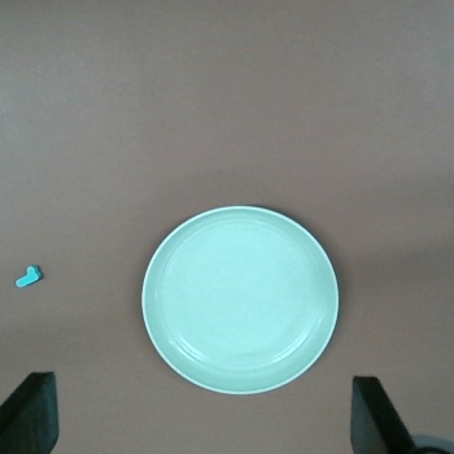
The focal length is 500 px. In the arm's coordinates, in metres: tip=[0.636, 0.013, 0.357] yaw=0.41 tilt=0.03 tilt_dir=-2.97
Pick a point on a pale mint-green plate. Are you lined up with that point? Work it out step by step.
Pale mint-green plate: at (240, 283)
Spot straight below the gripper: (236, 225)
Offset right in the picture ≈ 0.003 m
Offset up in the picture ≈ -0.063 m
Picture right, in the arm's axes = (cos(yaw), sin(yaw)) = (cos(0.41), sin(0.41)) = (0.917, 0.399)
Picture up, in the arm's axes = (-sin(yaw), cos(yaw)) = (-0.399, 0.917)
Move = offset right × picture right + offset up × picture up = 0.003 × (0.917, 0.399) + (-0.063) × (-0.399, 0.917) = (0.028, -0.057) m
Goal = tip + move = (0.636, 0.013) + (0.028, -0.057) = (0.664, -0.044) m
Length of the move = √(0.028² + (-0.057)²) = 0.064 m
Lined up (within 0.02 m)? 0.064 ≥ 0.02, so no
